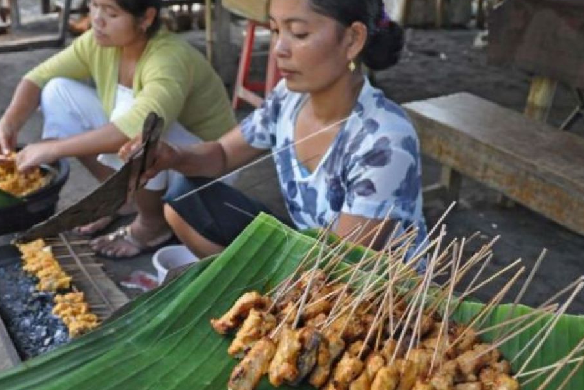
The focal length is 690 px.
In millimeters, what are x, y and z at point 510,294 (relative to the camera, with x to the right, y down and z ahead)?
(1199, 545, 3826)

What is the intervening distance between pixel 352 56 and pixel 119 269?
1.97 m

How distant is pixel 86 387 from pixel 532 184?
9.22 feet

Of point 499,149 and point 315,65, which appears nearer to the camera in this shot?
point 315,65

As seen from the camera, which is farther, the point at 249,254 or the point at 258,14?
the point at 258,14

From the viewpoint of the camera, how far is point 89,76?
421cm

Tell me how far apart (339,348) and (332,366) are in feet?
0.17

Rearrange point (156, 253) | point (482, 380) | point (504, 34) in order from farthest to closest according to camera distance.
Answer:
point (504, 34), point (156, 253), point (482, 380)

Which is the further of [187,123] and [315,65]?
[187,123]

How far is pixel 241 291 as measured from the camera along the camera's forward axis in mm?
2133

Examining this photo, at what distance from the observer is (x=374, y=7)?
256 cm

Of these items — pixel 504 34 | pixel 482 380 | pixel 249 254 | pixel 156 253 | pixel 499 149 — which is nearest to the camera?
pixel 482 380

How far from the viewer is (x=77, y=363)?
1.77 meters

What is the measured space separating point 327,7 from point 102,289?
1.57 metres

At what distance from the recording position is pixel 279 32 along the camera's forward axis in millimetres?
2545

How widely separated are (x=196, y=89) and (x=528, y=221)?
2.47 metres

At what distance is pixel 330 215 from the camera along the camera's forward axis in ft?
9.12

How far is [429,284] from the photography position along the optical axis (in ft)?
6.21

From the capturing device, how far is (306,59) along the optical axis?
8.30ft

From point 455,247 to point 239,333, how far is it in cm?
64

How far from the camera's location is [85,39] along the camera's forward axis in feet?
13.3

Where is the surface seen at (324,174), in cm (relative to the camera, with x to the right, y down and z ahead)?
(13, -8, 277)

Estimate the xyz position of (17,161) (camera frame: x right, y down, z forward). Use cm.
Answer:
(-137, -17, 339)
